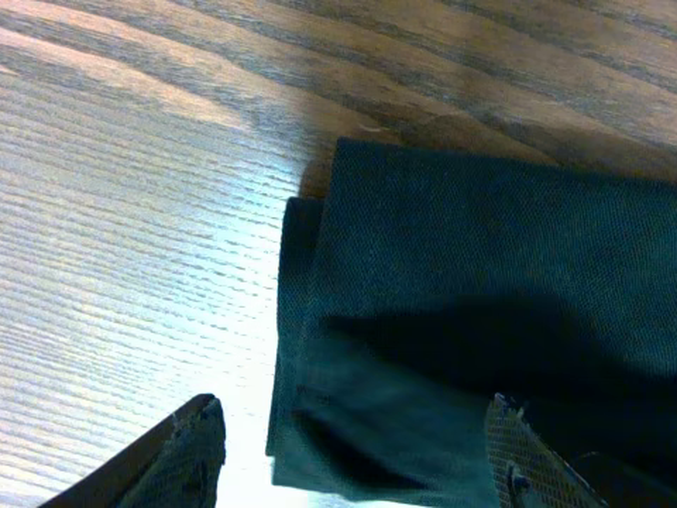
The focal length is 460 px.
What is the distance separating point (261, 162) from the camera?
0.15 meters

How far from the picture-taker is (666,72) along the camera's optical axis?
12.4cm

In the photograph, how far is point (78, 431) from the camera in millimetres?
194

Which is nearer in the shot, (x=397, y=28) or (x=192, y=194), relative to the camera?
(x=397, y=28)

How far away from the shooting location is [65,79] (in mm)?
143

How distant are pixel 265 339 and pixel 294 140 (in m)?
0.07

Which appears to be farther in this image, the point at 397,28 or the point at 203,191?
the point at 203,191

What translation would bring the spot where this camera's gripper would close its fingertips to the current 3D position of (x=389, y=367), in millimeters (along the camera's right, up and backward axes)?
(14, -2, -51)

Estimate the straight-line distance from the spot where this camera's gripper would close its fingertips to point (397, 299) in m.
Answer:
0.05

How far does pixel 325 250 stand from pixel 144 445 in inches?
2.98

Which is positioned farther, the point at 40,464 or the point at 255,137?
the point at 40,464

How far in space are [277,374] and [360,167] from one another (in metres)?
0.08

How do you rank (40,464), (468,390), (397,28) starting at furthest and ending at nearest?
1. (40,464)
2. (468,390)
3. (397,28)

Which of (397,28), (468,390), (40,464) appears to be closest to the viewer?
(397,28)

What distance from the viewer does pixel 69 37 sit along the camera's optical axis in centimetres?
13.9

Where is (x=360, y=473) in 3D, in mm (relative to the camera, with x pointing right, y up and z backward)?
(8, -80, -167)

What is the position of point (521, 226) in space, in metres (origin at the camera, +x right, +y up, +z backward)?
(0.052, 0.008, -0.129)

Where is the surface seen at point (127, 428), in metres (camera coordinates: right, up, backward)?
(-0.087, -0.072, -0.191)

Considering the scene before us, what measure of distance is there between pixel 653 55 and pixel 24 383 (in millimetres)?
248

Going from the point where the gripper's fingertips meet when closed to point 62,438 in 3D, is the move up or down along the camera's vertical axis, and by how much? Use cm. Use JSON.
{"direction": "down", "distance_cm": 4.4}

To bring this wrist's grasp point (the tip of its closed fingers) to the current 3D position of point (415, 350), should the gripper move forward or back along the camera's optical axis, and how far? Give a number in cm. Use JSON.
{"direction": "forward", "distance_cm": 5.0}

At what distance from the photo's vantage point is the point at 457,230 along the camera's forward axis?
5.15 inches

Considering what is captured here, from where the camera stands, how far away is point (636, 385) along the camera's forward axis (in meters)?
0.14

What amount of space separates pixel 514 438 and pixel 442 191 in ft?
0.23

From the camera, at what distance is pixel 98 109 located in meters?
0.14

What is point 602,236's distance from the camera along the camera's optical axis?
12.8 cm

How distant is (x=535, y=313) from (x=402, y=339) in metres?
0.04
